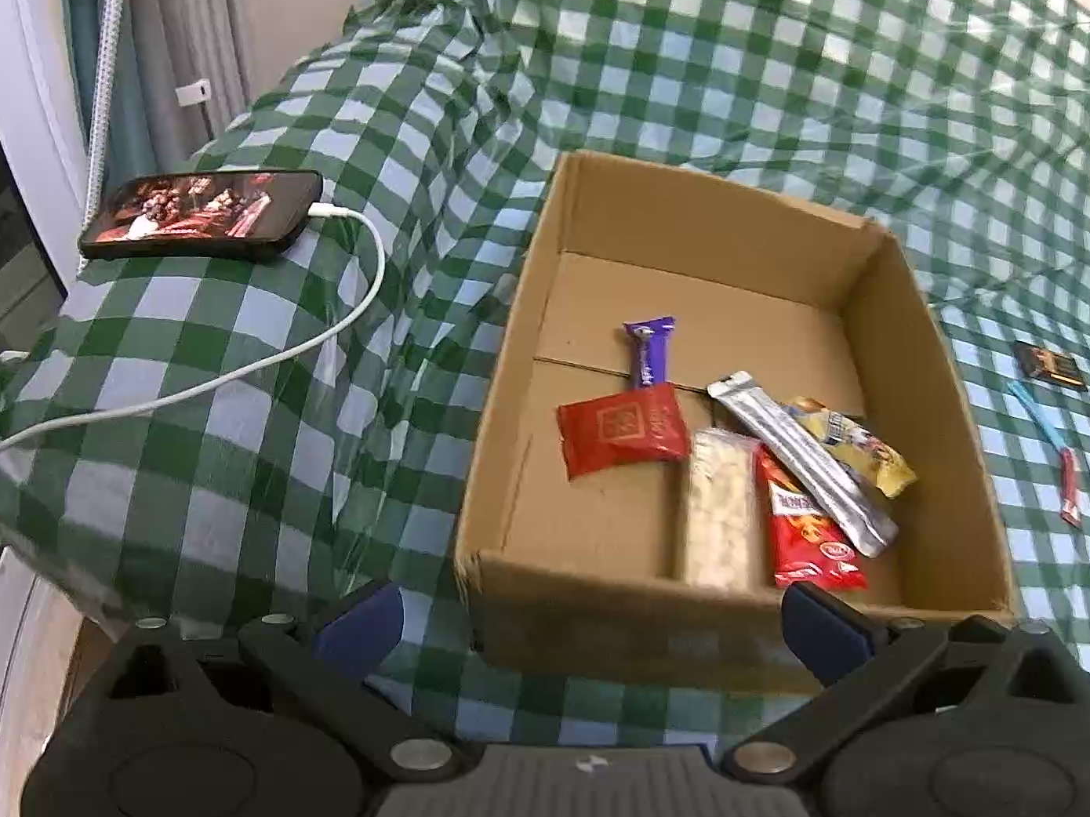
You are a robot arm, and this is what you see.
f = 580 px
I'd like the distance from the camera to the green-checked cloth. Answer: 0.531 m.
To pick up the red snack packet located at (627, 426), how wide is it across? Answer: 0.047 m.
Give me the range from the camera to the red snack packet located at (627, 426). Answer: 0.365 m.
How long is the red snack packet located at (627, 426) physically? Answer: 0.078 m.
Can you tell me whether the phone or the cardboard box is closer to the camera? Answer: The phone.
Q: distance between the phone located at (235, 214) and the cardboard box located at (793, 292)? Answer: 0.446 m.
